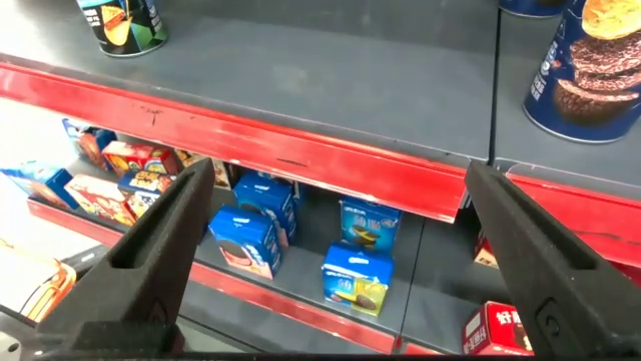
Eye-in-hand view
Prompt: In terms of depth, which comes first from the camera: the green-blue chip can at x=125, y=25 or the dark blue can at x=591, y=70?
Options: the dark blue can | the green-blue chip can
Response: the dark blue can

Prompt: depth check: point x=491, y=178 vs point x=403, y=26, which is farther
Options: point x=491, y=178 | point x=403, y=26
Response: point x=403, y=26

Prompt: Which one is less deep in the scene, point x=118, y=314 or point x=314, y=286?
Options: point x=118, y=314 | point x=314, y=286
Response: point x=118, y=314

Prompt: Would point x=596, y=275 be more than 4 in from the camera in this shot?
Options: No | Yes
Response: No

